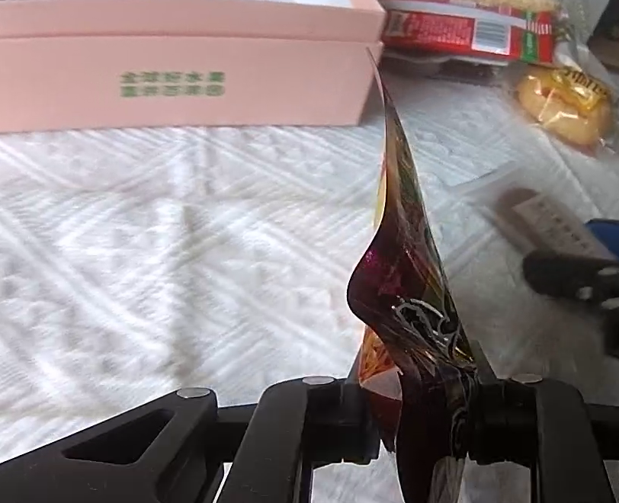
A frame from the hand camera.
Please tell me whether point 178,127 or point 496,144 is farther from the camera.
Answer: point 496,144
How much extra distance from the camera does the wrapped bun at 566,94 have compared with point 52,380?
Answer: 15.6 cm
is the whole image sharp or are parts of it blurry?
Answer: Parts are blurry, and the image looks soft overall.
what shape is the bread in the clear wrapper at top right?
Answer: It's rounded, like a small bun.
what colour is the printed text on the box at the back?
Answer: green
